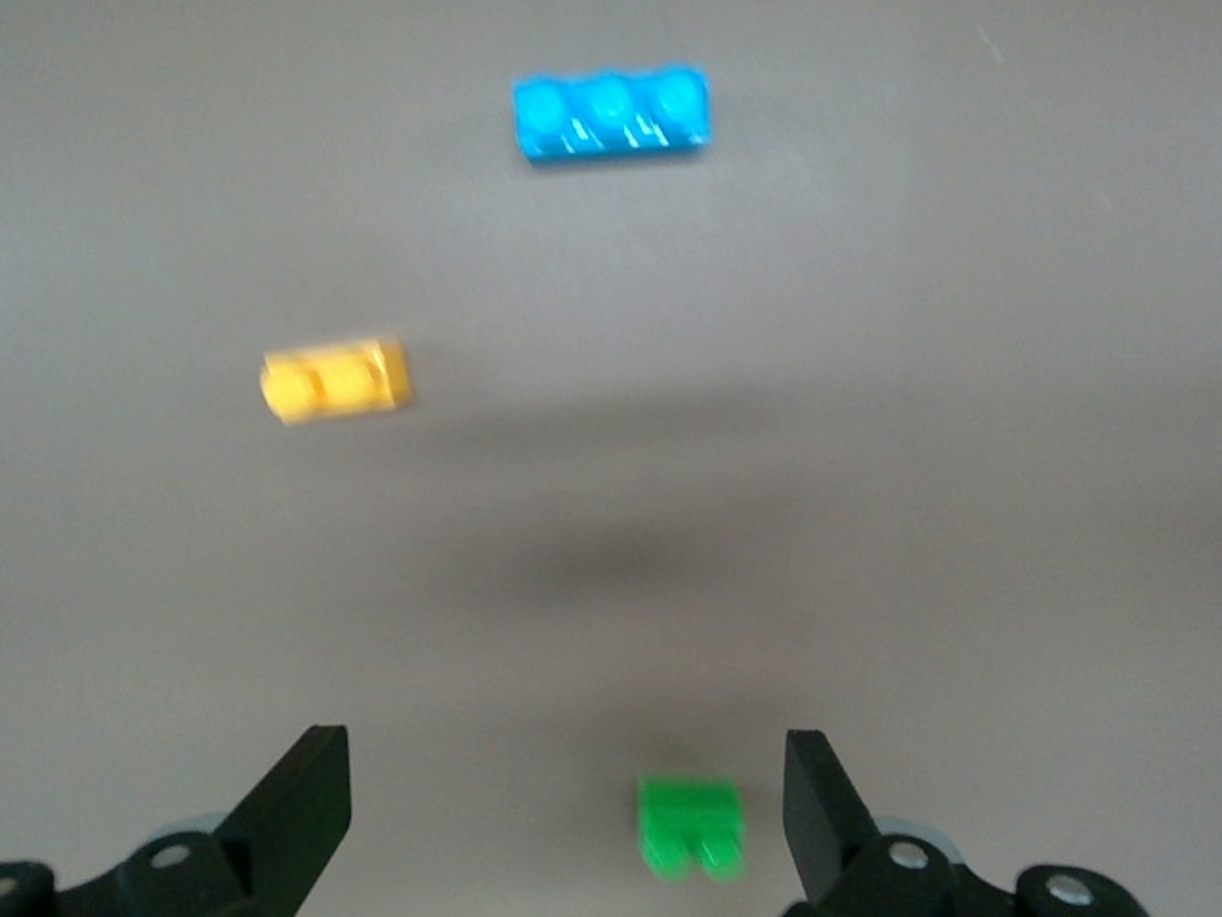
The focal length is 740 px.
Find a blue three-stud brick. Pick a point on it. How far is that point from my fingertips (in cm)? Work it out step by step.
Where the fingertips would meet: pixel (570, 746), depth ~ 16.4 cm
Blue three-stud brick: pixel (608, 113), depth ~ 35.1 cm
Forward = object depth - fingertip depth = 35.1 - 16.4 = 18.7 cm
Right of the fingertips ~ 0.6 cm
Down from the fingertips ~ -23.0 cm
Straight-line distance = sqrt(forward**2 + right**2 + down**2) = sqrt(18.7**2 + 0.6**2 + (-23.0)**2) = 29.6 cm
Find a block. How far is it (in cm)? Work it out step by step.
Position in the image: (358, 377)
Edges: (264, 391), (407, 370)
Size in pixels = sqrt((407 - 264)**2 + (391 - 370)**2) = 145 px
Real size ~ 7.5 cm
Distance = focal length * real size / size in pixels = 740 * 7.5 / 145 = 38.3 cm
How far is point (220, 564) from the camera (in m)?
0.45
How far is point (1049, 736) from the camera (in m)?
0.49
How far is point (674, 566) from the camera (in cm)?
45.3
